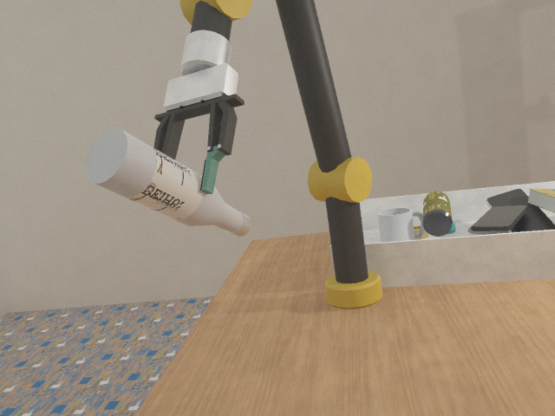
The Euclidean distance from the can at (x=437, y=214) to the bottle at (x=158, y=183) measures 61 centimeters.
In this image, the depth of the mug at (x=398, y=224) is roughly 102 centimeters.
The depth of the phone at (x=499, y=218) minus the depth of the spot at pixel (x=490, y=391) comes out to 43 centimeters.
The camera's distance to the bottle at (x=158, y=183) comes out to 56 centimeters.
